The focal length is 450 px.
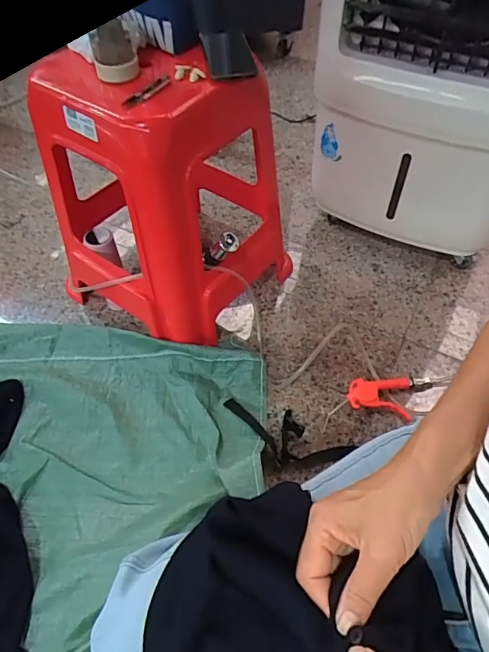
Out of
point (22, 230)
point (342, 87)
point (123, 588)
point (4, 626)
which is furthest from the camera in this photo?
point (22, 230)

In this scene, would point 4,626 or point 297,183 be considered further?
point 297,183

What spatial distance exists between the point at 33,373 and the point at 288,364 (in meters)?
0.53

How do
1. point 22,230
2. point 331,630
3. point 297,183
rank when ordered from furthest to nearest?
point 297,183 → point 22,230 → point 331,630

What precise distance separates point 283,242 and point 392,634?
939 millimetres

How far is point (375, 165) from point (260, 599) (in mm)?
827

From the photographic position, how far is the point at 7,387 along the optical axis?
901 millimetres

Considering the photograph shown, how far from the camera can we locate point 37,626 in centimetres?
67.4

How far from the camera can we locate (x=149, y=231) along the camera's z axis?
788 mm

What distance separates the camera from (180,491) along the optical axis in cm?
78.5

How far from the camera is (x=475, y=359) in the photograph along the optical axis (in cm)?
36.7

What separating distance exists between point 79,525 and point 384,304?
78.2 cm

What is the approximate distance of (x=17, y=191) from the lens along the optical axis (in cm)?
128.9

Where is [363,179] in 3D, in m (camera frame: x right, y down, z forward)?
(0.251, -0.309, 0.949)

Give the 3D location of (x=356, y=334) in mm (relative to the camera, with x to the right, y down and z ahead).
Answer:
(251, 20, 1007)

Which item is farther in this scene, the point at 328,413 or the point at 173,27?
the point at 328,413

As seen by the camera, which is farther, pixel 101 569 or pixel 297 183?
pixel 297 183

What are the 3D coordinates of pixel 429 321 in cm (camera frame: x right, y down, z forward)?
(42.1, -1.0, 102.7)

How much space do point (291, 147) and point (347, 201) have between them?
541 mm

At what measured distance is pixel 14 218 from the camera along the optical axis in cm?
122.1

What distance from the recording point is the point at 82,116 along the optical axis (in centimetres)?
66.0

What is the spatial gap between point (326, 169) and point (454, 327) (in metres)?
0.46

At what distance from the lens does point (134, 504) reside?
0.78 meters
